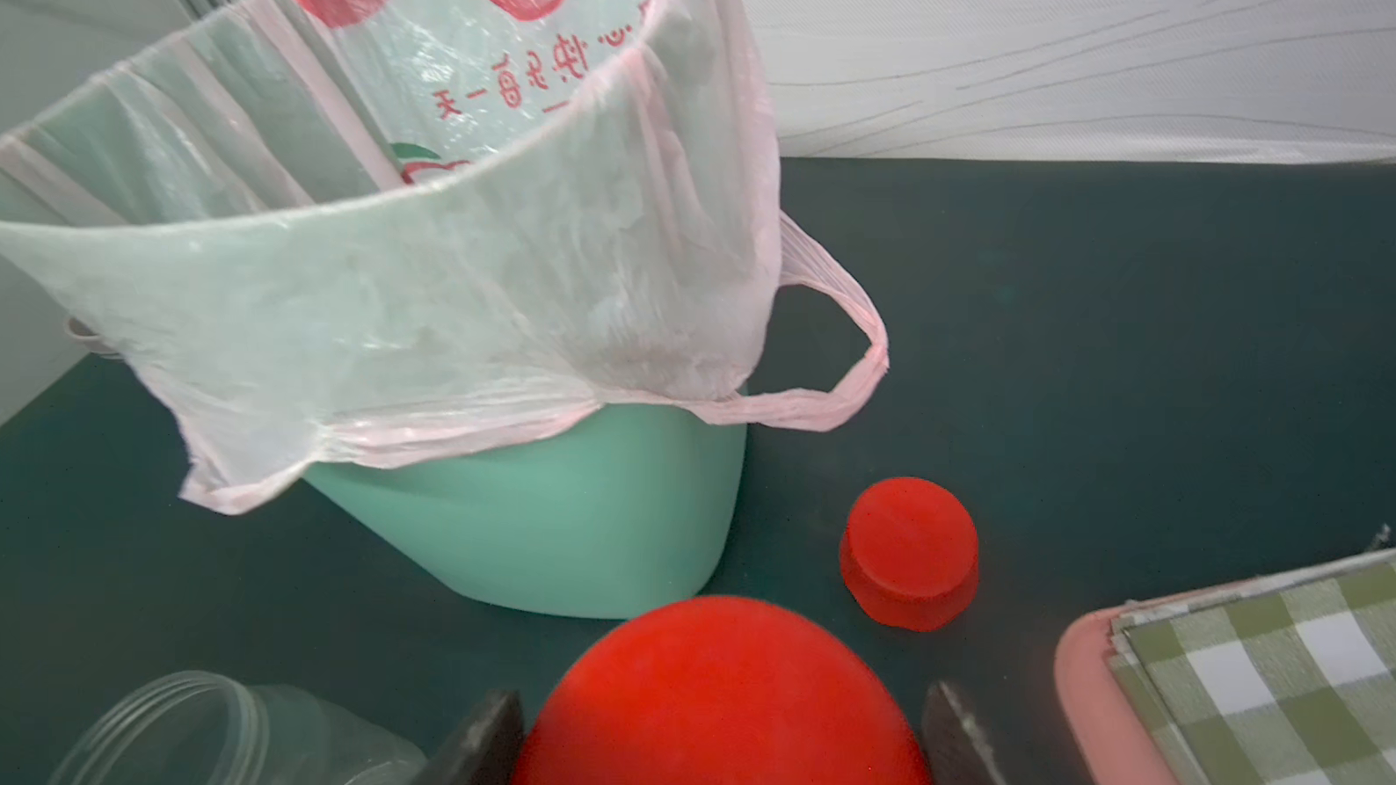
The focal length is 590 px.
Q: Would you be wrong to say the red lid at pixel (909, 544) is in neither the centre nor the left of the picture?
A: no
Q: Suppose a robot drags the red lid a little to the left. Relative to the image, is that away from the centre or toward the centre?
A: toward the centre
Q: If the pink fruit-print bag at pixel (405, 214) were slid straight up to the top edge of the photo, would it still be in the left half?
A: yes
